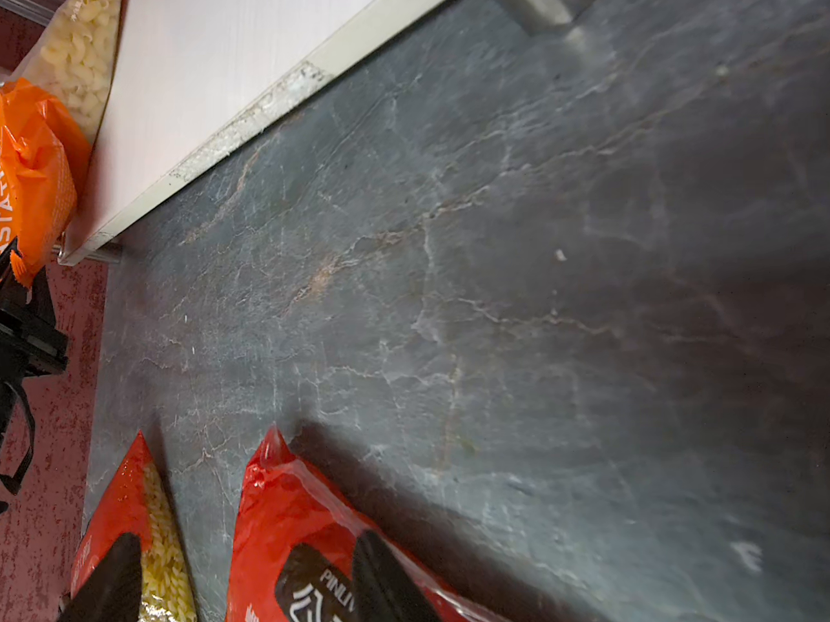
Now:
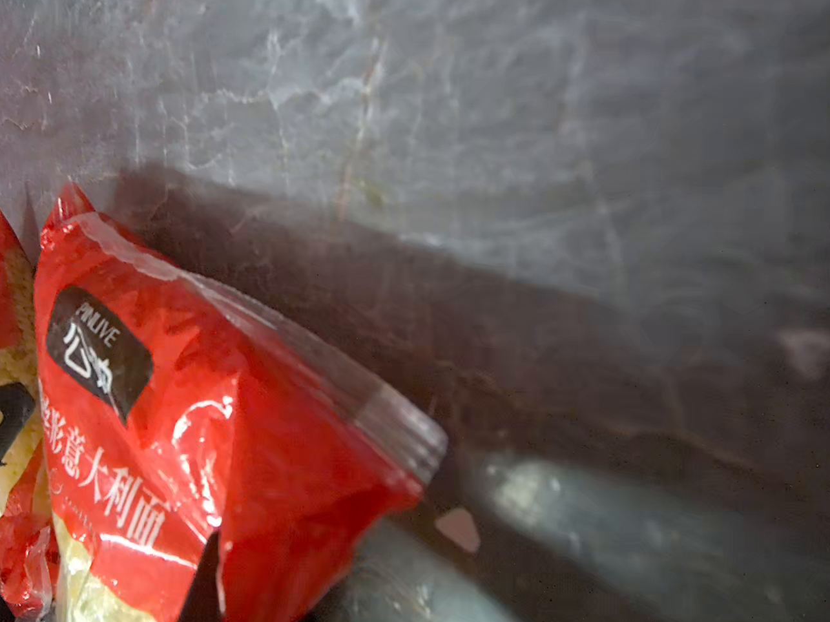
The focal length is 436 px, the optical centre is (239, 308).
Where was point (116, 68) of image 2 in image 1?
[257, 340]
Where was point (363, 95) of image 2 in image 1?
[450, 384]
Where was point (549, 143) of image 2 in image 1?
[571, 425]
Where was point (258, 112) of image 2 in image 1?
[375, 384]
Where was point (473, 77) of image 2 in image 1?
[517, 384]
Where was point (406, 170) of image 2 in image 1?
[487, 431]
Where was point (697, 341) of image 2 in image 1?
[691, 548]
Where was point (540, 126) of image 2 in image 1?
[563, 415]
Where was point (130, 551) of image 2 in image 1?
out of view
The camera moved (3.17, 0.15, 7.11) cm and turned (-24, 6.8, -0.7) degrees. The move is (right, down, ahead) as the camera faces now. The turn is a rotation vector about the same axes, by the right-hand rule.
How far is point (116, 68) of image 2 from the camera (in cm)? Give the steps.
Same point in image 1: (257, 340)
Lens distortion: small, but non-square pixels can throw off triangulation
Depth ~ 18.2 cm
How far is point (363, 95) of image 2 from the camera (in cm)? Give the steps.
Same point in image 1: (450, 384)
Lens distortion: small, but non-square pixels can throw off triangulation
Depth ~ 9.7 cm
